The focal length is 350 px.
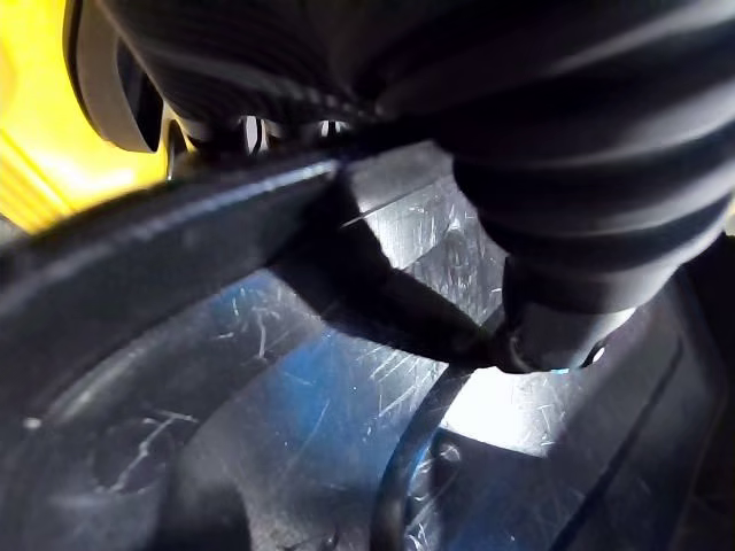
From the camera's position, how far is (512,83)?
4.3 cm

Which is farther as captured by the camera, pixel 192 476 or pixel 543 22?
pixel 192 476

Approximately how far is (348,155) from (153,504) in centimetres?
8.8

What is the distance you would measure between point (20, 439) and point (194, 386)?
0.104 ft

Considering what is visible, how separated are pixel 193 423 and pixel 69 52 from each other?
38.2cm

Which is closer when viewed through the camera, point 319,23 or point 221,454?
point 319,23

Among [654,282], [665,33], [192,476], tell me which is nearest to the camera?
[665,33]

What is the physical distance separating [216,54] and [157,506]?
0.093 m

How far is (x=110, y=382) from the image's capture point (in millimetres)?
74

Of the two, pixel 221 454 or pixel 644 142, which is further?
pixel 221 454

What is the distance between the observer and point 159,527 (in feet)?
0.250

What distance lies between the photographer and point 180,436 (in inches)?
3.36

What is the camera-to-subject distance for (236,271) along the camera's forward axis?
0.076m

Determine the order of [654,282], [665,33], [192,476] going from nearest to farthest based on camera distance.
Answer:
[665,33] < [654,282] < [192,476]

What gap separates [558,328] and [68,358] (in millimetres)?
95

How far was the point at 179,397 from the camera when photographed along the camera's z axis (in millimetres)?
86

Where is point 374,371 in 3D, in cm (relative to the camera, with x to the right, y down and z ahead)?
(0.0, 2.3, 9.6)

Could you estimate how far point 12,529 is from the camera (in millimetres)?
61

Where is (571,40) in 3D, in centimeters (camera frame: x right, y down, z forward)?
(2.1, -2.7, 3.7)

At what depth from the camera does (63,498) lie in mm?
69

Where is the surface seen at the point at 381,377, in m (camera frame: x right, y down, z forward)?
(0.002, 0.025, 0.096)

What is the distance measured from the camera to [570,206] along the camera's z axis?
5.0 centimetres
